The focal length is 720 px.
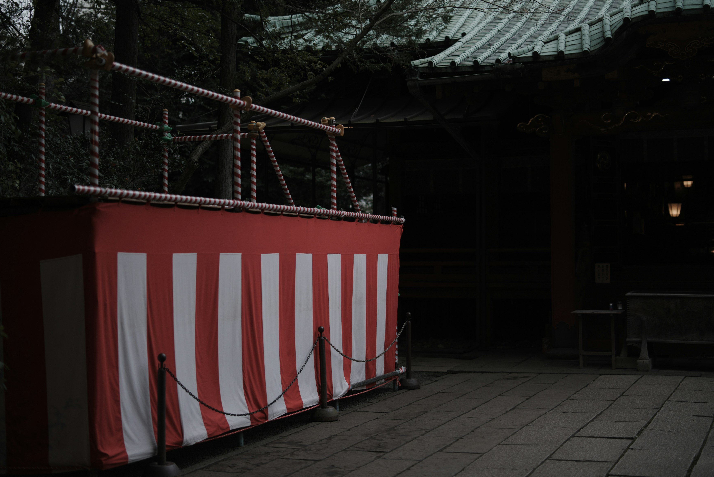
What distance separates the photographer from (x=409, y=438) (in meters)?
6.14

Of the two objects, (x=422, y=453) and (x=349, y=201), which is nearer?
(x=422, y=453)

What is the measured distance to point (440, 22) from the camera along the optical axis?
13.1m

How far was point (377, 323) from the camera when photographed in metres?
8.33

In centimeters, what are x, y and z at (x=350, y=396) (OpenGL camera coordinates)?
(-8, -176, -809)

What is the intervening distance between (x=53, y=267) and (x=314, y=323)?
9.53ft

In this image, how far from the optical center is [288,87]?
10266mm

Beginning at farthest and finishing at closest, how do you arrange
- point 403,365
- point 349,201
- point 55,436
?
point 349,201, point 403,365, point 55,436

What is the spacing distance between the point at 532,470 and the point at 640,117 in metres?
7.10

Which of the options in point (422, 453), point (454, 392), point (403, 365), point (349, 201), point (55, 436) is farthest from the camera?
point (349, 201)

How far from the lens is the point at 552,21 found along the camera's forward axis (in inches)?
480

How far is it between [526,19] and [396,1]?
9.27 ft

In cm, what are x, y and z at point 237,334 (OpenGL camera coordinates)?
(-98, -79, -596)

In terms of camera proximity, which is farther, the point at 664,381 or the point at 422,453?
the point at 664,381

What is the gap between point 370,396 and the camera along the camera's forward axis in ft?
27.3

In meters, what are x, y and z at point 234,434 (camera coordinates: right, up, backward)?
(-1.04, -1.66, -6.14)

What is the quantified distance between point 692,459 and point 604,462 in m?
0.63

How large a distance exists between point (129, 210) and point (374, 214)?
5.87 meters

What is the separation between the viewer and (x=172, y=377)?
5192mm

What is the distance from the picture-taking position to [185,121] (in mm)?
17551

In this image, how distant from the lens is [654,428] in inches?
246

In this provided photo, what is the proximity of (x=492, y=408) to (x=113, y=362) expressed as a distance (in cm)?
415
